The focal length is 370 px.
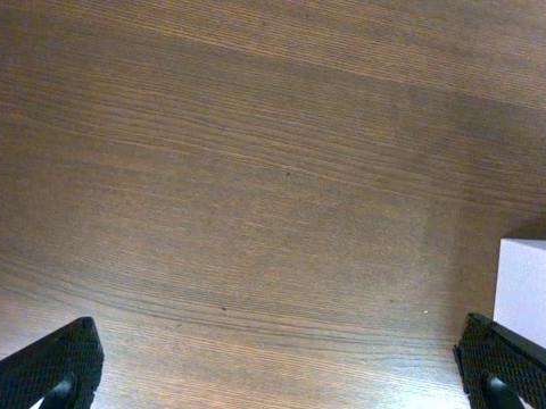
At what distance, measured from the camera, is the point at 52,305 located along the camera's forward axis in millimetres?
365

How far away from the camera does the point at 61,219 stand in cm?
36.0

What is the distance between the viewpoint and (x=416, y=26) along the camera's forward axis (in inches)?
13.53

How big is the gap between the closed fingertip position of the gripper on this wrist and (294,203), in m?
0.26

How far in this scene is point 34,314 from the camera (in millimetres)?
366

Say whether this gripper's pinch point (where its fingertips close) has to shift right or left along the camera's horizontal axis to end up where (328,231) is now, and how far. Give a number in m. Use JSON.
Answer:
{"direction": "right", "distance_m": 0.052}

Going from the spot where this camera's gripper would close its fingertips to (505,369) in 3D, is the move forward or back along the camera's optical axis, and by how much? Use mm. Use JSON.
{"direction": "back", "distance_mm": 21}

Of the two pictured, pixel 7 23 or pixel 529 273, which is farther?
pixel 7 23

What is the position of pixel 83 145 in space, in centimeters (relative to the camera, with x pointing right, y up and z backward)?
(-18.0, 5.6, -35.6)

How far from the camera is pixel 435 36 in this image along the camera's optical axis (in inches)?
13.53

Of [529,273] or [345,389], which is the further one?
[345,389]

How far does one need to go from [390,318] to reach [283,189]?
0.17 metres

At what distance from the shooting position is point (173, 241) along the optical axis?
359 millimetres

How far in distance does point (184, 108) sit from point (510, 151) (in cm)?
31.5

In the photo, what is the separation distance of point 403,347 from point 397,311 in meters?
0.04

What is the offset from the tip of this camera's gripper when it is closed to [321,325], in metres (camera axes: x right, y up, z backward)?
(0.046, -0.085, -0.266)

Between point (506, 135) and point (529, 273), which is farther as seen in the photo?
point (506, 135)

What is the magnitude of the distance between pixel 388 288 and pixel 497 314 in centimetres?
10.7

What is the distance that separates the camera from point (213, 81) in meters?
0.35

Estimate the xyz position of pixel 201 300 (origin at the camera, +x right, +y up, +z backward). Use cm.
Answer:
(-6.9, -9.4, -36.2)

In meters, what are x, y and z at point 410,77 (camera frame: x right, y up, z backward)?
(0.130, 0.121, -0.346)

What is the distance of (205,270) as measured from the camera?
360 millimetres

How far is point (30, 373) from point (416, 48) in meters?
0.38

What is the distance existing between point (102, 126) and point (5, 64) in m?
0.11

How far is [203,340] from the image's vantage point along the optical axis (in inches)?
14.34
